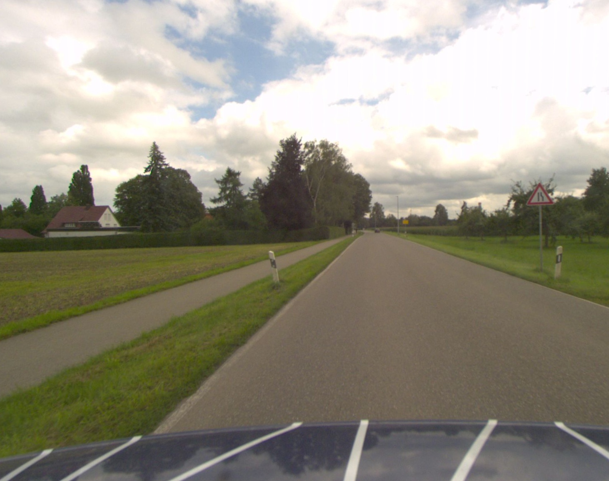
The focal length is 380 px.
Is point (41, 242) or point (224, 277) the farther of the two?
point (41, 242)

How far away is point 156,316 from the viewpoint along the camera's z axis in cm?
1046

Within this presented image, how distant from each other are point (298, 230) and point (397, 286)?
202 ft

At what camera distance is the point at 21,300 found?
659 inches

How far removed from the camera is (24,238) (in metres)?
89.9

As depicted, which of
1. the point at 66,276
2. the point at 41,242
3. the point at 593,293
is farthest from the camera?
the point at 41,242

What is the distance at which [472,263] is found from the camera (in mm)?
16172

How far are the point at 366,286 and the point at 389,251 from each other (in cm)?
1389

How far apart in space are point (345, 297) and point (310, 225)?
211 ft

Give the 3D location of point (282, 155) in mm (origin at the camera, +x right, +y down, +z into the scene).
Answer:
(-3607, -16520, 74193)

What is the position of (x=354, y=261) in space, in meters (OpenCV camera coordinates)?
(2.57, 1.00, 18.29)

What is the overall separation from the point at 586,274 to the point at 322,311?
1088 centimetres

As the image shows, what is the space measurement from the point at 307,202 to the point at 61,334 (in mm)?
64164

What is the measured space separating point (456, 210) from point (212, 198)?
48033 mm

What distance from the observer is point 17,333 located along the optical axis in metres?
9.32

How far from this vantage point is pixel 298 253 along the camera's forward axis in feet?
107

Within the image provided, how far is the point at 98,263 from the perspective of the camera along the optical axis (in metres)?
37.1

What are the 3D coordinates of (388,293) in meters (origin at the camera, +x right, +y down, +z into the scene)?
(2.14, 1.30, 9.18)

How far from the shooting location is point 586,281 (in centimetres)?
1046

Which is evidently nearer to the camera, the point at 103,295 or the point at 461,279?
the point at 461,279

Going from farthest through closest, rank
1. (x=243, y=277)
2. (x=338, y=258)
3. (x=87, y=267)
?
1. (x=87, y=267)
2. (x=338, y=258)
3. (x=243, y=277)

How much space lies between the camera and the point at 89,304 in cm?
1404

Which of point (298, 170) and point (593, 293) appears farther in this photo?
point (298, 170)
